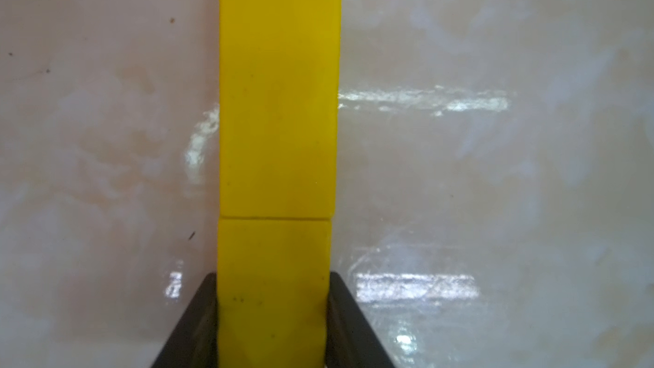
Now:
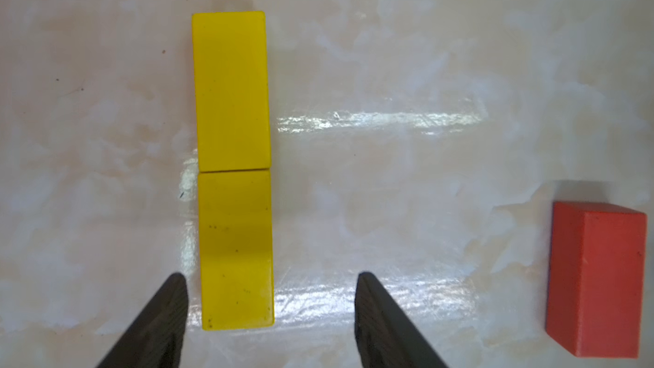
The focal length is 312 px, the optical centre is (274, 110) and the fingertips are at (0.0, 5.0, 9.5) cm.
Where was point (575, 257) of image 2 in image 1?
out of view
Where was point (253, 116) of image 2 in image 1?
[311, 138]
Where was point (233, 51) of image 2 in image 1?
[288, 27]
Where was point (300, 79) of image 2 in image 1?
[380, 75]
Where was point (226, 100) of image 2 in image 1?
[271, 107]
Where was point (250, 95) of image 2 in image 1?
[311, 102]
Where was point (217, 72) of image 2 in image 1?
[259, 61]
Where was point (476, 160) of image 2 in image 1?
[634, 214]
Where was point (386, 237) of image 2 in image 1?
[485, 314]
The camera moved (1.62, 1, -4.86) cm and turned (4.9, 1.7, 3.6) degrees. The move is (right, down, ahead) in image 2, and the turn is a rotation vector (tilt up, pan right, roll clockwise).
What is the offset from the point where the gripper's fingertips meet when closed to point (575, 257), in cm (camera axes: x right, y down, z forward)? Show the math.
Same point in image 1: out of view, so can't triangulate
Estimated depth ≈ 13.6 cm
Right of the camera ≈ 13.2 cm
Down from the camera ≈ 6.0 cm
From the fingertips = (right, down, depth) - fingertips = (13.2, 6.0, 13.6) - (0.0, 5.0, 9.5) = (13.2, 1.0, 4.1) cm
Would the fingertips close on that exact spot? no
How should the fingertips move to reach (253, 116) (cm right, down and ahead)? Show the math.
Same point in image 1: (311, 138)
Lens distortion: small
Corrected for the turn = (311, 138) rotated by (-4.9, -1.7, -3.6) degrees = (305, 163)
Disparity in x = 305 - 253 = 52 px
Pixels from centre = 305 - 274 = 31 px
Depth = (focal length · move right - pixels from centre · move ahead) / disparity = (312 · 1.62 - 31 · (-4.86)) / 52 = (505.44 - (-150.66)) / 52 = 656.1 / 52 = 12.6 cm
Right of the camera = (x - centre x) · depth / focal length = (253 - 274) · 12.6 / 312 = -0.8 cm
Down from the camera = (y - centre y) · depth / focal length = (116 - 110) · 12.6 / 312 = 0.2 cm
From the fingertips = (right, down, depth) - fingertips = (-0.8, 0.2, 12.6) - (0.0, 5.0, 9.5) = (-0.8, -4.8, 3.1) cm
Would the fingertips close on that exact spot? no
